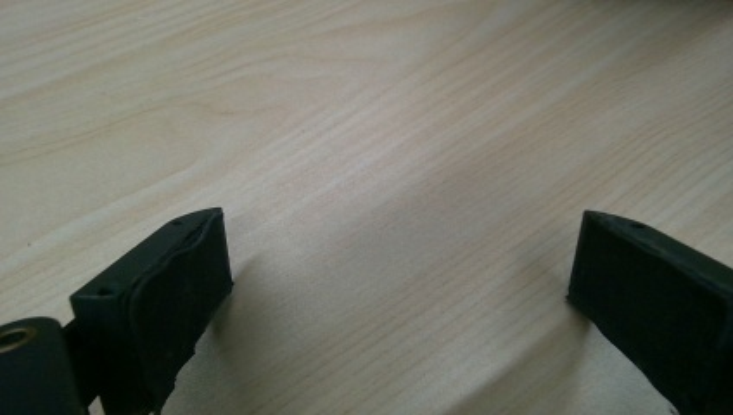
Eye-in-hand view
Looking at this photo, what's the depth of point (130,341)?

59 millimetres

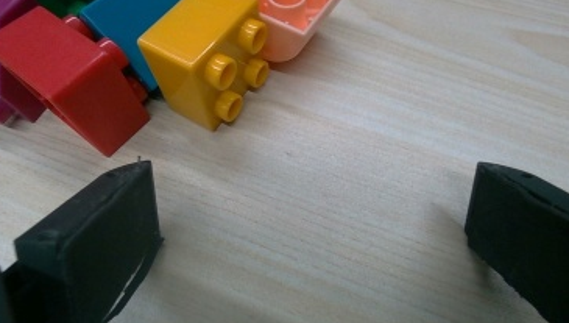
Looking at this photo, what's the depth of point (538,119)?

116 millimetres

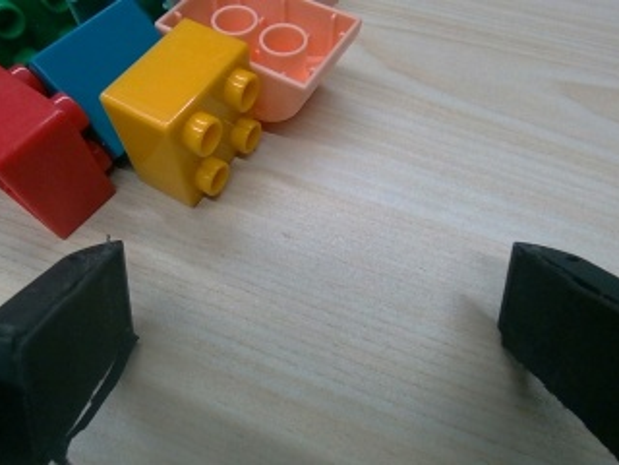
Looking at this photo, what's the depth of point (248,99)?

101 millimetres

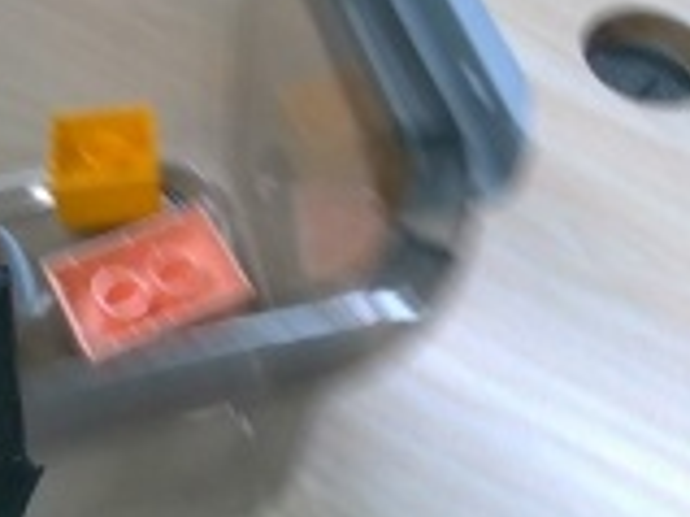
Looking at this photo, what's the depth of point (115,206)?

275 millimetres

